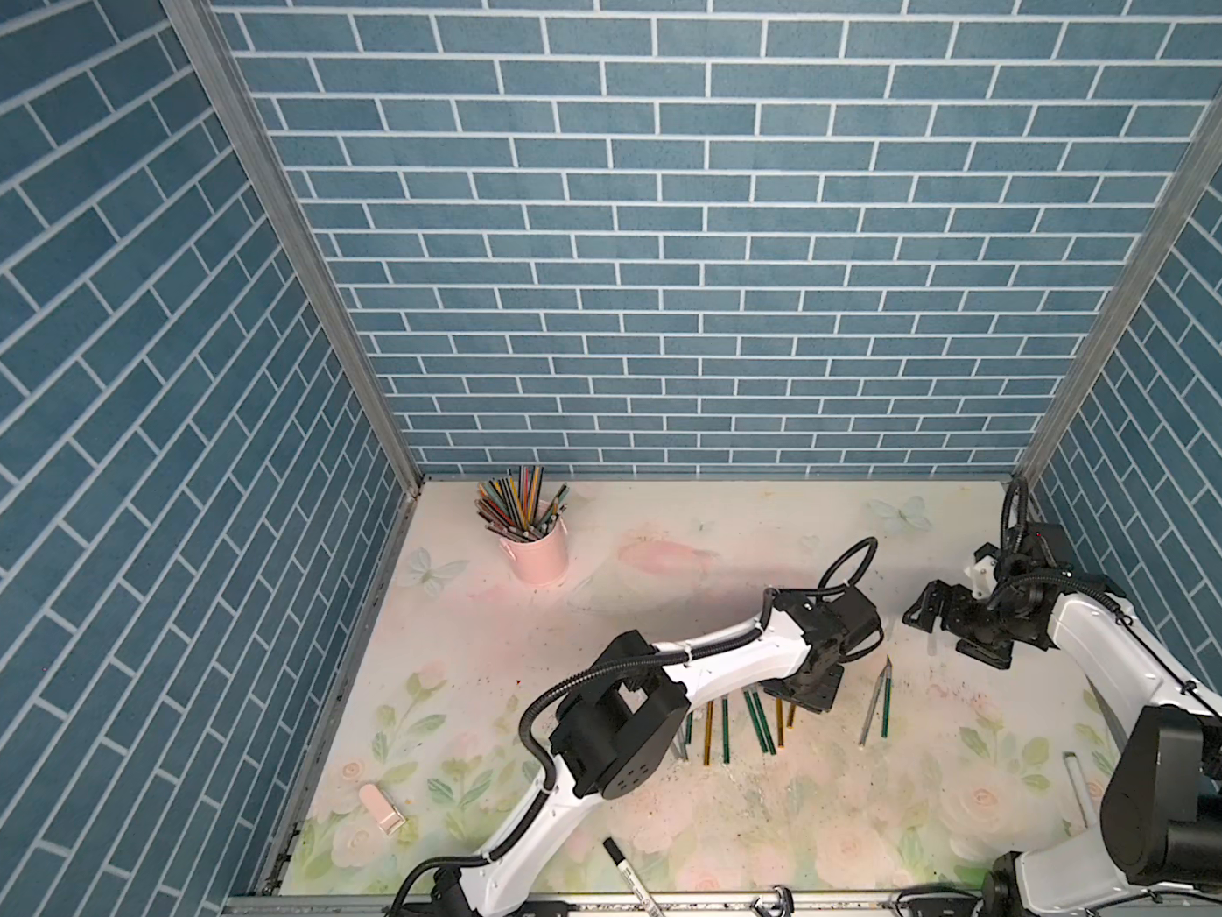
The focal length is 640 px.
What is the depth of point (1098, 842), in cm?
50.4
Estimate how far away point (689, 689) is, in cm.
56.4
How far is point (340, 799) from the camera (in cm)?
85.7
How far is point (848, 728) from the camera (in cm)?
92.0
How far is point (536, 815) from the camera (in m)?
0.599
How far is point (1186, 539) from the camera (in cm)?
87.2
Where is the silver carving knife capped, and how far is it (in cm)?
(866, 729), 91.9 cm
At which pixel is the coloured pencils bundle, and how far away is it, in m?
(510, 503), 1.000 m
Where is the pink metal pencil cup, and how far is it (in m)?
(543, 560), 1.024 m
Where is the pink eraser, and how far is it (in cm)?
(386, 815), 81.5 cm
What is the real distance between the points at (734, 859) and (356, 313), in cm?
96.7
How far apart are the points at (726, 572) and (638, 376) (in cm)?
36.6
